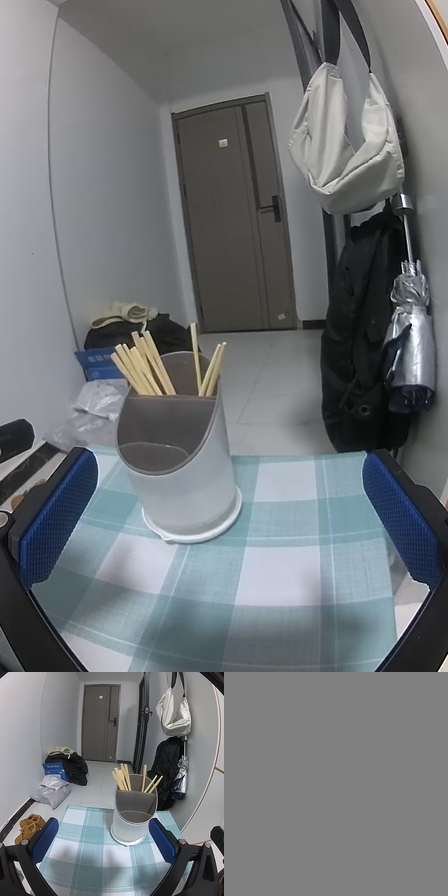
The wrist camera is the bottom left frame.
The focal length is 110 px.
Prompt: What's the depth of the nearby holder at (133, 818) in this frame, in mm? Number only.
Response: 239

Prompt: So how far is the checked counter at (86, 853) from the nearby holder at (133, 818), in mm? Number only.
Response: 157

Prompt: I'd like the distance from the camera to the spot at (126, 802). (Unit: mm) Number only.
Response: 272

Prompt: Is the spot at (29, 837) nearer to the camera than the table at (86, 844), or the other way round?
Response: table at (86, 844)

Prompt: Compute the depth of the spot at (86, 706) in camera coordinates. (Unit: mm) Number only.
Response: 1952

